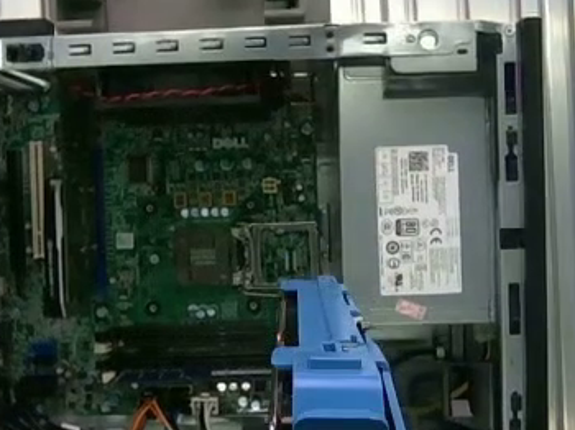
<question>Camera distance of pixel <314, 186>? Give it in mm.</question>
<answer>Approximately 479mm.</answer>
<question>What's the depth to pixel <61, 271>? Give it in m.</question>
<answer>The camera is 0.413m from pixel <61, 271>.</answer>
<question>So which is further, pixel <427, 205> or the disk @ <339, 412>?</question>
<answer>Pixel <427, 205>.</answer>
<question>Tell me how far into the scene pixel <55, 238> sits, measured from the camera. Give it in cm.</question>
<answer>Somewhere near 41.3cm.</answer>
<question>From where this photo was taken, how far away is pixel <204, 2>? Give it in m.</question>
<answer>About 0.488m.</answer>
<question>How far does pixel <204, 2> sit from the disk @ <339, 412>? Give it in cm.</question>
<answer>My estimate is 42.1cm.</answer>
